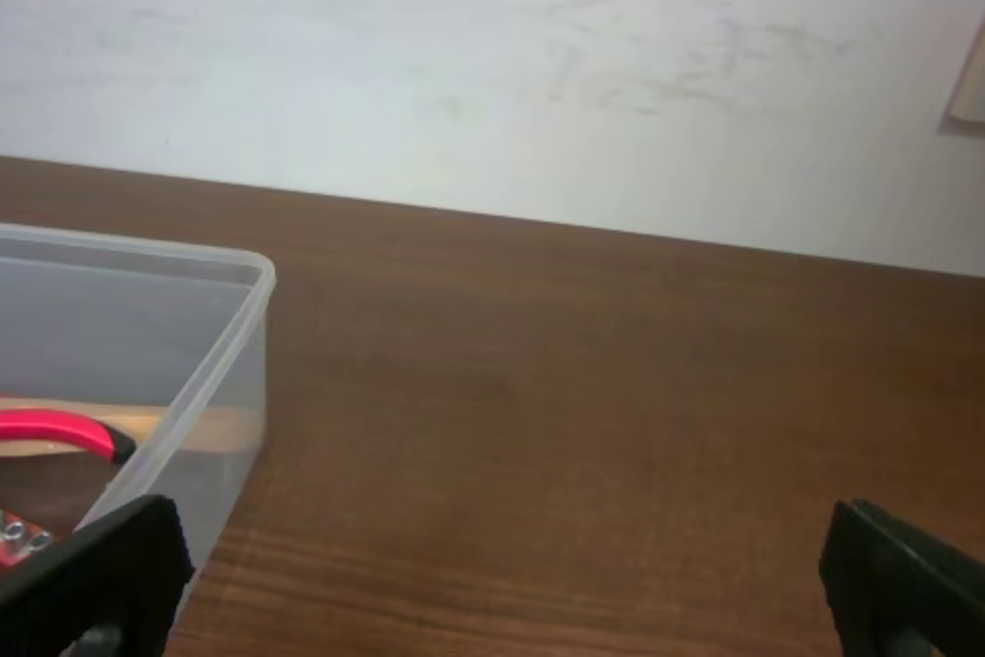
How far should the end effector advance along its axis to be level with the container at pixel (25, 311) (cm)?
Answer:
21.4 centimeters
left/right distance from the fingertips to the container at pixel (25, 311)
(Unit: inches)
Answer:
left: 9.1 inches
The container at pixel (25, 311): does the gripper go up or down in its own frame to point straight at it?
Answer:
down
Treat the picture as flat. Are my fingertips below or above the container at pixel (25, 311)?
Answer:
below
